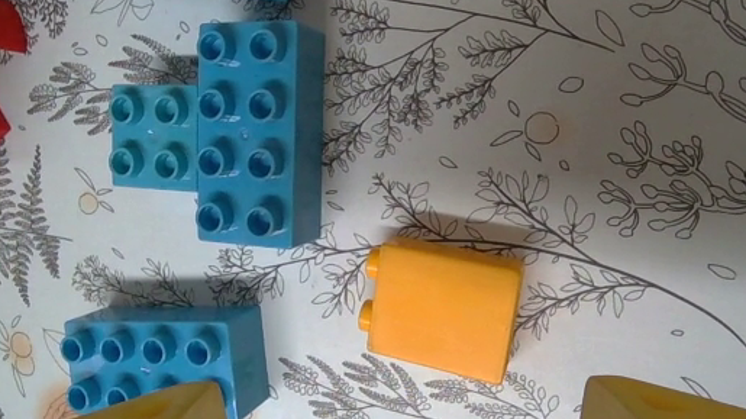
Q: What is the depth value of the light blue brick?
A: approx. 6.9 in
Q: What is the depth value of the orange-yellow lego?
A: approx. 5.9 in
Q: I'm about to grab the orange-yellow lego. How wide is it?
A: approx. 1.5 in
